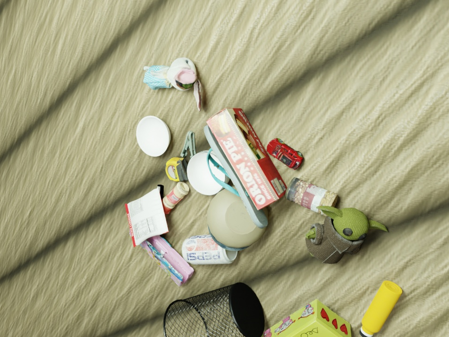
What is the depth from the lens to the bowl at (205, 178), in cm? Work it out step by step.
Edges: (191, 157), (217, 193)
Actual span parallel to the image plane: about 11.3 cm
Apparent span = sqrt((217 - 191)^2 + (193 - 157)^2) = 44 px
Focal length: about 430 px
Depth = focal length * actual span / apparent span = 430 * 11.3 / 44 = 110.4 cm
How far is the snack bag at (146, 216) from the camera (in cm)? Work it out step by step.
Edges: (159, 186), (134, 246)
Actual span parallel to the image plane: about 18.1 cm
Apparent span = sqrt((159 - 134)^2 + (246 - 186)^2) = 65 px
Depth = focal length * actual span / apparent span = 430 * 18.1 / 65 = 119.7 cm
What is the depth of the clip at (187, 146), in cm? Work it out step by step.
Edges: (192, 131), (184, 157)
Actual span parallel to the image plane: about 7.2 cm
Apparent span = sqrt((192 - 184)^2 + (157 - 131)^2) = 27 px
Depth = focal length * actual span / apparent span = 430 * 7.2 / 27 = 114.7 cm
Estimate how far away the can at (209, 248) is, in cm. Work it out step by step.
Edges: (181, 253), (237, 252)
Actual span parallel to the image plane: about 15.0 cm
Apparent span = sqrt((237 - 181)^2 + (253 - 252)^2) = 56 px
Depth = focal length * actual span / apparent span = 430 * 15.0 / 56 = 115.2 cm
